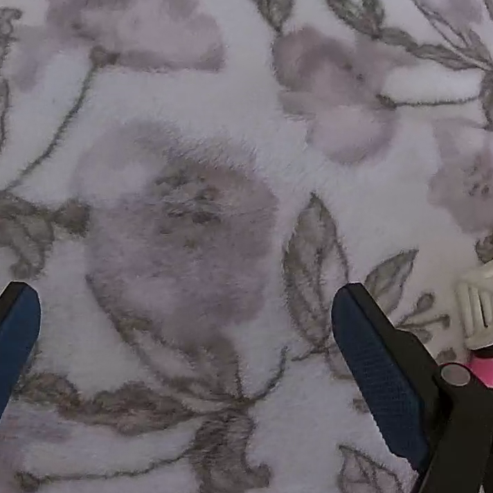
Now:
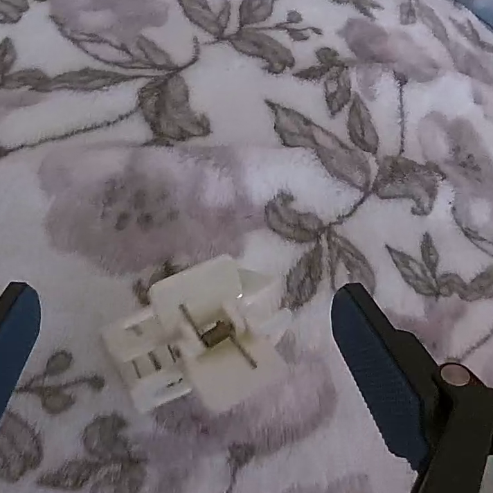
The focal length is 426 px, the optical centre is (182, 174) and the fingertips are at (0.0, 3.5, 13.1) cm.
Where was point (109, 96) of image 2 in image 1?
[463, 78]
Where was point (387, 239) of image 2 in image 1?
out of view
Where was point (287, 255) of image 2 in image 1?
out of view
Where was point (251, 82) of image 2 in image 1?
out of view
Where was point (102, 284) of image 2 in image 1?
[457, 239]
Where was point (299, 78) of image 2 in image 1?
out of view
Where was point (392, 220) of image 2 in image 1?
out of view
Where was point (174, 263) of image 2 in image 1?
out of view
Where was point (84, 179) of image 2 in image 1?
[464, 150]
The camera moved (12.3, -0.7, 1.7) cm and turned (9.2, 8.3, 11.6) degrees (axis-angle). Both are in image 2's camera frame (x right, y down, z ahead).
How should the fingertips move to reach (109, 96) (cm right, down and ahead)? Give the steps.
In image 1: (463, 78)
Lens distortion: too large to triangulate
Depth ≈ 16.8 cm
Right of the camera = (x − centre x) × depth ÷ focal length = (109 − 182) × 16.8 ÷ 426 = -2.9 cm
Down from the camera = (y − centre y) × depth ÷ focal length = (96 − 174) × 16.8 ÷ 426 = -3.1 cm
Offset = (right, down, depth) − fingertips = (-2.9, -3.1, 16.8) − (0.0, 3.5, 13.1) = (-2.9, -6.6, 3.7) cm
Between the fingers? no
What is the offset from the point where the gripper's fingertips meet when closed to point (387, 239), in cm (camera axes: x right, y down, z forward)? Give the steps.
In image 1: out of view, so can't triangulate
Depth ≈ 16.4 cm
Right of the camera ≈ 8.7 cm
Down from the camera ≈ 2.8 cm
Offset = (right, down, depth) − fingertips = (8.7, 2.8, 16.4) − (0.0, 3.5, 13.1) = (8.7, -0.7, 3.3) cm
Between the fingers? no
